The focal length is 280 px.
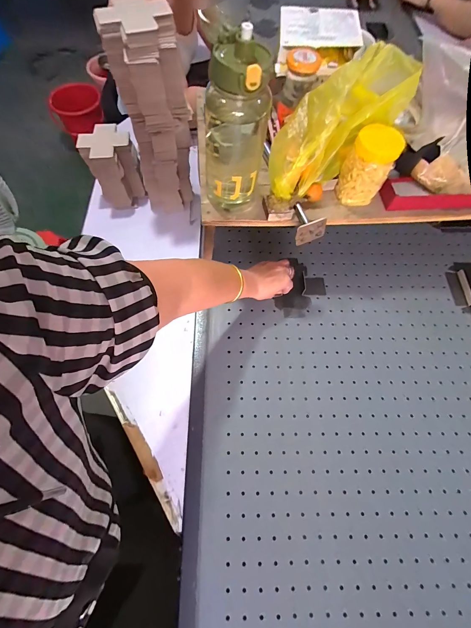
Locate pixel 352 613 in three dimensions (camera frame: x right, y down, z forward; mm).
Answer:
(176, 453, 417)

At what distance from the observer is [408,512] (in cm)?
47.4

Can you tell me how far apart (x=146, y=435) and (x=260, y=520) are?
0.24 meters

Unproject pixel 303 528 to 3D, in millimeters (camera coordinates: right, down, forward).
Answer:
(112, 355, 456)

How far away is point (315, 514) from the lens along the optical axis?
0.47m

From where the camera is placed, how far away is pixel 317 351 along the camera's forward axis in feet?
1.91

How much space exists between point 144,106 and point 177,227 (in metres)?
0.28

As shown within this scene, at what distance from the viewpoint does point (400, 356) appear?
1.931ft

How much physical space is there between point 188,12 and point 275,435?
122.1 cm

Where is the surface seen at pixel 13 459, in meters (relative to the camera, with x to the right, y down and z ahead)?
(-0.123, 0.080, 0.150)

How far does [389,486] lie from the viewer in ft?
1.61

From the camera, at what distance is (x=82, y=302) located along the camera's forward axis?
178 millimetres

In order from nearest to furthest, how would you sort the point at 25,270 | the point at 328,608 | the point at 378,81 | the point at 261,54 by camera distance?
the point at 25,270 < the point at 261,54 < the point at 328,608 < the point at 378,81

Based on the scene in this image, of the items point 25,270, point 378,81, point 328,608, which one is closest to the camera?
point 25,270

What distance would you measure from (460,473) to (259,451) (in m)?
0.36

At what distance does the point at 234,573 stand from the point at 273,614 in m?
0.07

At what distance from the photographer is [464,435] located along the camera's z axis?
53.1 centimetres

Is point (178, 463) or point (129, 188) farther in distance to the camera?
point (129, 188)

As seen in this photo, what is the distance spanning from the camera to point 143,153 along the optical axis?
2.003ft

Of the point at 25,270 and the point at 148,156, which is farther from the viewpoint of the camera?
the point at 148,156

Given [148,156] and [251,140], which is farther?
[148,156]

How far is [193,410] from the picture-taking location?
0.53 metres

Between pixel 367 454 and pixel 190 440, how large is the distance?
325mm
